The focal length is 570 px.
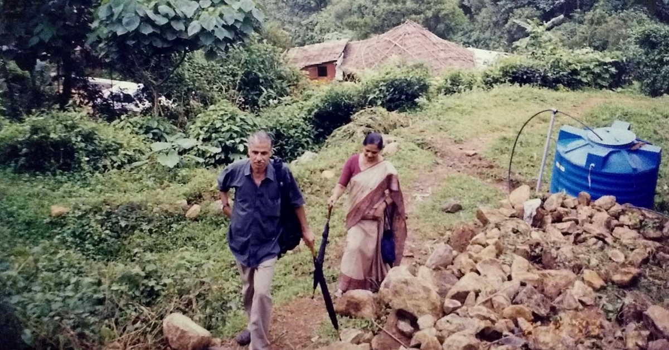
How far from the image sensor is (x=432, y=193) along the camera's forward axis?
6.85 meters

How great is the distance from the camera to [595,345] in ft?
10.4

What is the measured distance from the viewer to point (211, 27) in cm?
860

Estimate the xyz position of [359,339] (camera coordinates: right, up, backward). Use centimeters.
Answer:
(16, -102, -352)

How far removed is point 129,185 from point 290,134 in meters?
3.35

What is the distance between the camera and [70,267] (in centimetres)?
464

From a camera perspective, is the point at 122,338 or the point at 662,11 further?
the point at 662,11

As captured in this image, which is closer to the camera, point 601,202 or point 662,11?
point 601,202

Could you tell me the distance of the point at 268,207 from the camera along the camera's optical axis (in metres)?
3.50

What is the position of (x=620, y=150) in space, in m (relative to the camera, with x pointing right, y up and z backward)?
(2.71, 0.23, -5.36)

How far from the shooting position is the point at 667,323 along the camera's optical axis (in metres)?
3.15

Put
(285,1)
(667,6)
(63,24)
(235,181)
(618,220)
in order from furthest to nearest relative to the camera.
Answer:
(285,1) > (667,6) > (63,24) > (618,220) > (235,181)

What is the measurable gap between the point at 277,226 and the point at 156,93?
271 inches

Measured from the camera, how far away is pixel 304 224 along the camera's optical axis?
3.65 metres

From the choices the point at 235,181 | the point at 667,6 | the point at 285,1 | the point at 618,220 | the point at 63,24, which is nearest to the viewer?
the point at 235,181

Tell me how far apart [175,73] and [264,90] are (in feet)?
6.67

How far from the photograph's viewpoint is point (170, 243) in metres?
5.85

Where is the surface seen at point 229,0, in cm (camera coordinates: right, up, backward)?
(-168, 280, -908)

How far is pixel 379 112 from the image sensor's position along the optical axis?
10.1 m

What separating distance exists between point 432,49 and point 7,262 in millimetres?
16832

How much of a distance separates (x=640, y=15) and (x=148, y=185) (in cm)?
1543

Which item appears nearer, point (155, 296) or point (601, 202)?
point (155, 296)

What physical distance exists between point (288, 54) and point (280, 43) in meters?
0.53
